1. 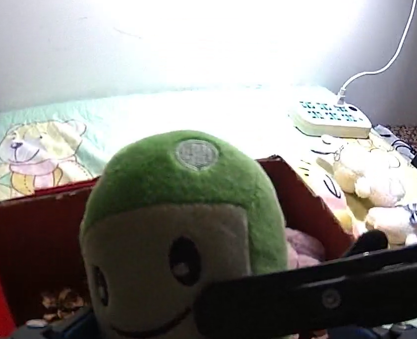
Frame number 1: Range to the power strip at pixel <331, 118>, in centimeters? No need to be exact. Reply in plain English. Approximately 71 cm.
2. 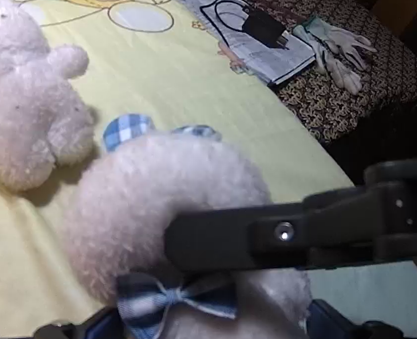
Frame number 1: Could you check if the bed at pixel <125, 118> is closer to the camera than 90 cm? yes
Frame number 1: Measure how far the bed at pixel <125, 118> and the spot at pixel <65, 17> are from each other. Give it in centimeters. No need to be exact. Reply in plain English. Estimated: 22 cm.
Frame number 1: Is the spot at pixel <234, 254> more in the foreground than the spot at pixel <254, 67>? yes
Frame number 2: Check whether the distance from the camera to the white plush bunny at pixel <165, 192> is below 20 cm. yes
